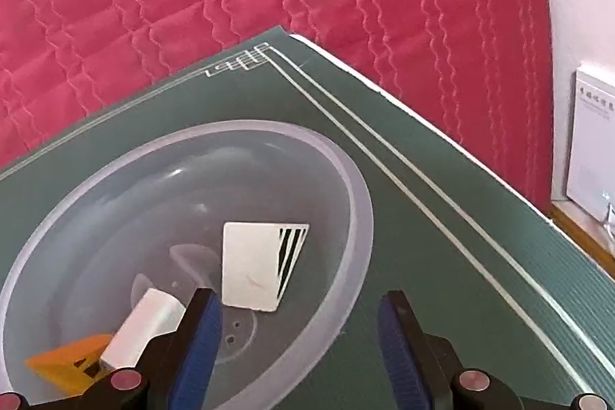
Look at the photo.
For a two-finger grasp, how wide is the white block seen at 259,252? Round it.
approx. 4 centimetres
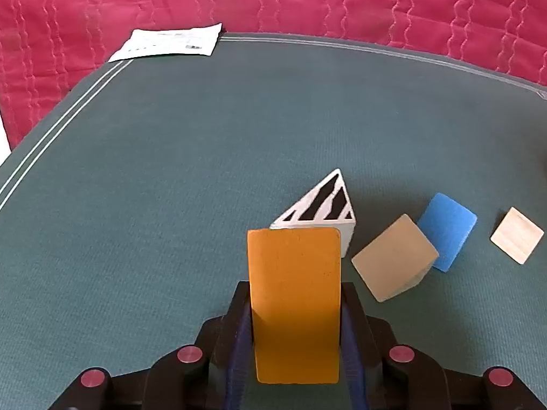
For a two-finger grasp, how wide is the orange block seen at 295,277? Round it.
approx. 3 centimetres
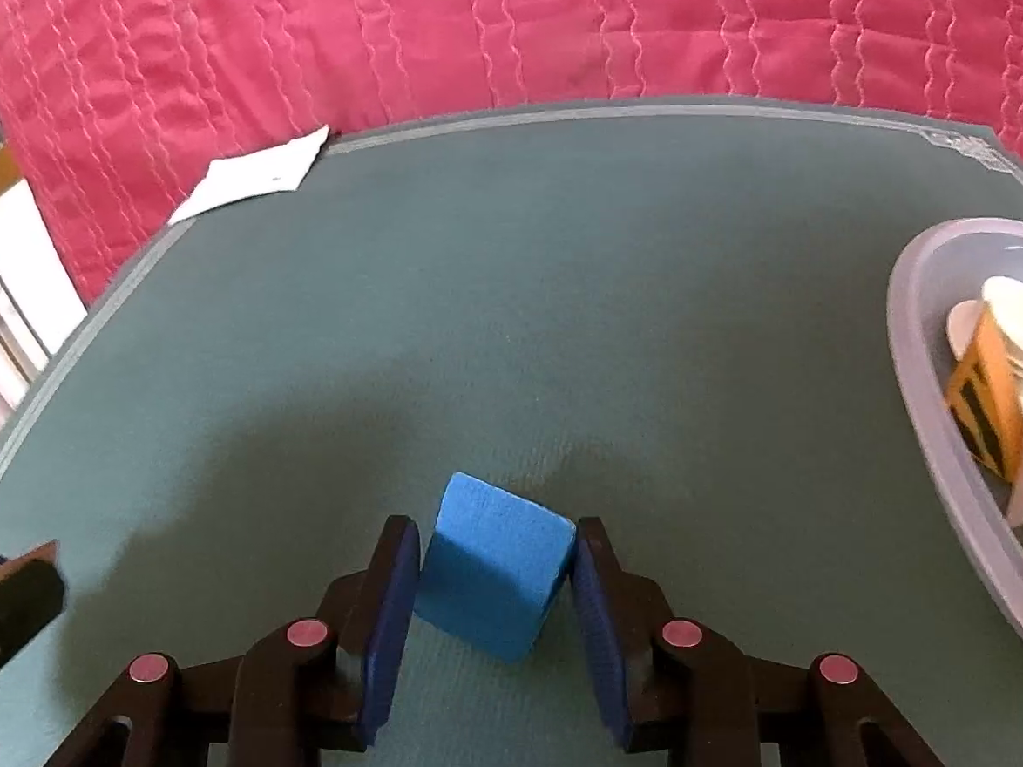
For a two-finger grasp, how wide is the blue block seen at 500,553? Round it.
approx. 3 centimetres
